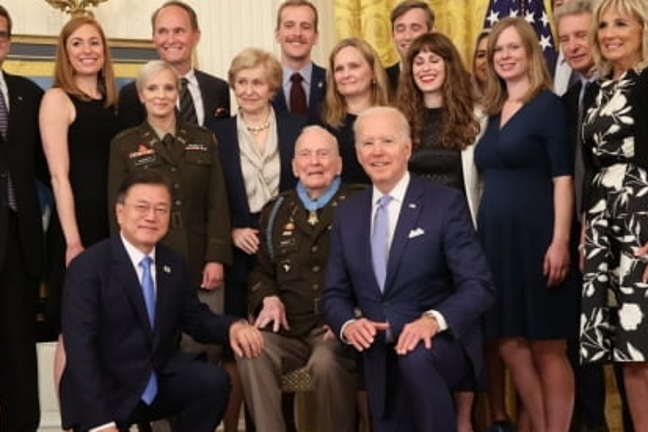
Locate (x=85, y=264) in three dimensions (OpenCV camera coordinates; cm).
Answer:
(-78, 16, 397)

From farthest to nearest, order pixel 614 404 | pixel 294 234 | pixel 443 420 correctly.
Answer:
pixel 614 404, pixel 294 234, pixel 443 420

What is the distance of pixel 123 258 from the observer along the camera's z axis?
13.1 ft

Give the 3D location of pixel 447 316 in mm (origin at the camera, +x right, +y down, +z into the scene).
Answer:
(375, 304, 3692)

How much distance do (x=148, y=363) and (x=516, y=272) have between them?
131cm

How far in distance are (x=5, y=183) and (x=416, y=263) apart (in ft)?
4.99

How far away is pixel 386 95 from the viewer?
456cm

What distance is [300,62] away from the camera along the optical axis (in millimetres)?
4894

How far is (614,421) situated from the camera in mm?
5490

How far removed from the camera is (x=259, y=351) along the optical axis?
13.3ft

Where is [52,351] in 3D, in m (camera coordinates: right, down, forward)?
(-1.34, 0.67, 5.96)

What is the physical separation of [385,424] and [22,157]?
5.36 feet

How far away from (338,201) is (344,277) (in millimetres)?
409

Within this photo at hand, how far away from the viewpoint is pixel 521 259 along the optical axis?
424 cm

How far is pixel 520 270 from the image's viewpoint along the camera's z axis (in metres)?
4.25

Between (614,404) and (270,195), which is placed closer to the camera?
(270,195)

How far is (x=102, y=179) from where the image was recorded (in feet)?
14.8

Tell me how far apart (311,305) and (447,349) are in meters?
0.68

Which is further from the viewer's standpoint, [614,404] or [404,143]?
[614,404]

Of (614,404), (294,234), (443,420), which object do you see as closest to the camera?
(443,420)

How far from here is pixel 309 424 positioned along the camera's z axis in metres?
5.63

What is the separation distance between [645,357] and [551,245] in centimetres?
71

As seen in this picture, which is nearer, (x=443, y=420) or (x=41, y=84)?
(x=443, y=420)
